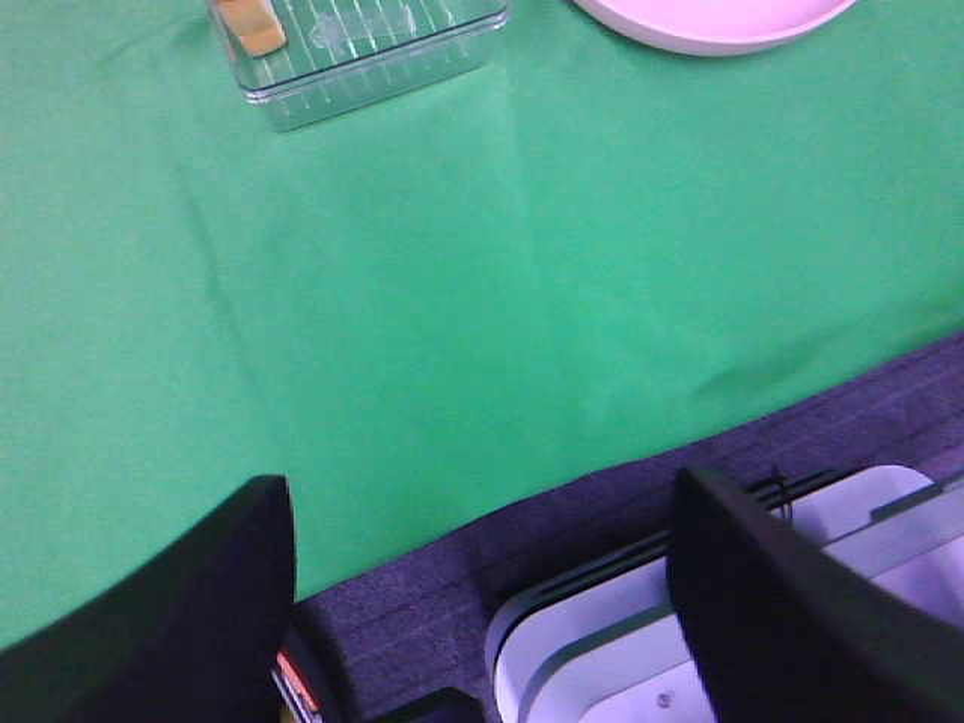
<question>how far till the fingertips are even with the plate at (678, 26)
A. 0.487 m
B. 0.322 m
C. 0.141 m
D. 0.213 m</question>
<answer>B</answer>
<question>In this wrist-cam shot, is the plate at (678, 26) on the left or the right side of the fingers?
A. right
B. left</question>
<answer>A</answer>
